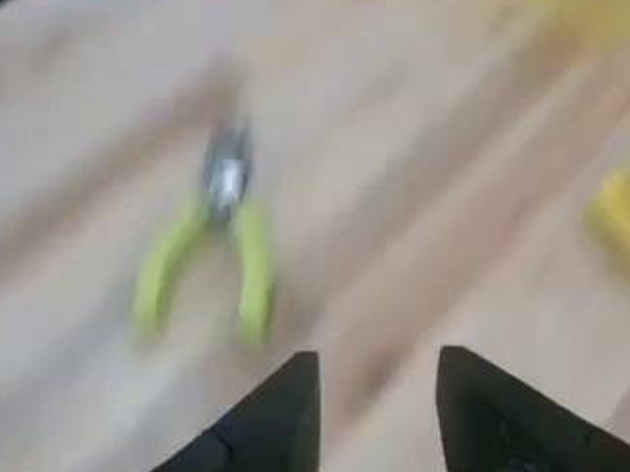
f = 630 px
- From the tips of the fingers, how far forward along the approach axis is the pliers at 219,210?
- 22.2 centimeters
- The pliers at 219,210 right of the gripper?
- no
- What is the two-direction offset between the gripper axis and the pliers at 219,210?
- left 6.8 centimeters, down 2.9 centimeters
